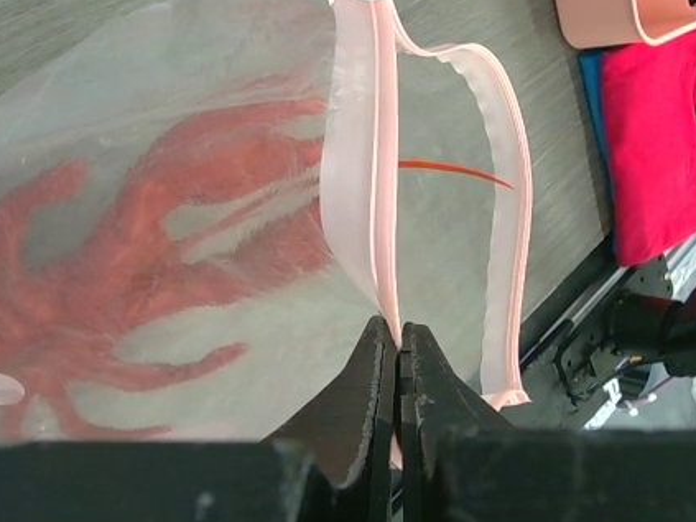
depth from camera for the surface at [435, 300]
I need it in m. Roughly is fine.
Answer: 0.51
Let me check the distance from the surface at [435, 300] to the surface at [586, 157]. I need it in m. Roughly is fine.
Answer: 0.23
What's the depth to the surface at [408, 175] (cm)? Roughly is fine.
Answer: 48
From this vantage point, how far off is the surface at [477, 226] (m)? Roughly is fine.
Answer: 0.53
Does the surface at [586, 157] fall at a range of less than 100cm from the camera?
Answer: Yes.
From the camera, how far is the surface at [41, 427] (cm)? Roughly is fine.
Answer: 36
